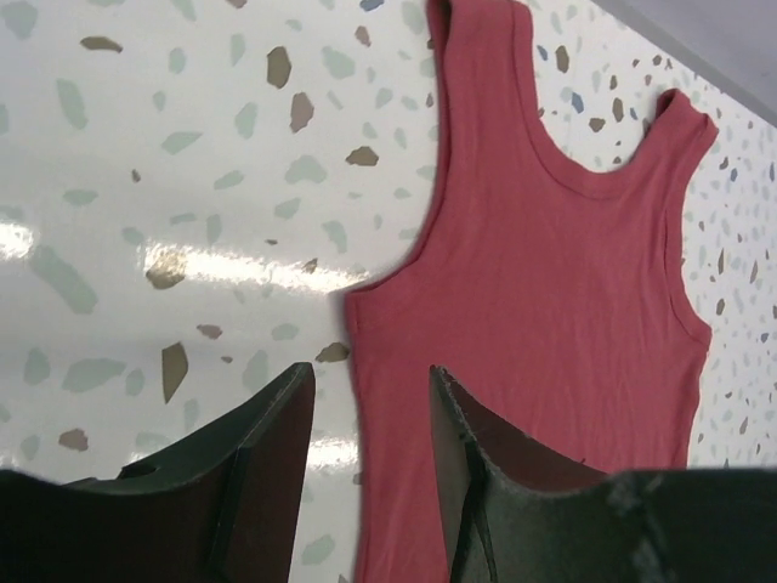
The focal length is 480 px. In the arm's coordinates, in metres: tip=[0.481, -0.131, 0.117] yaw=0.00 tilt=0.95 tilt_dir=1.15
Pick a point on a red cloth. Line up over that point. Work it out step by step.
Red cloth: at (538, 286)
Where the gripper would land: (275, 343)
Offset right in the picture: about 0.187 m
Offset up in the picture: about 0.031 m
Picture right, in the arm's axes = (cos(yaw), sin(yaw)) = (cos(0.00), sin(0.00)) = (1.000, 0.000)
Picture up, in the arm's axes = (-sin(yaw), cos(yaw)) = (0.000, 1.000)
Move = offset right * picture right + offset up * picture up = 0.187 * (1.000, 0.000) + 0.031 * (0.000, 1.000) = (0.187, 0.031) m
Target = tip + move = (0.481, -0.131) + (0.187, 0.031) = (0.668, -0.100) m
Distance to move = sqrt(0.187^2 + 0.031^2) = 0.190 m
Lined up before moving (within 0.02 m)? 0.190 >= 0.02, so no
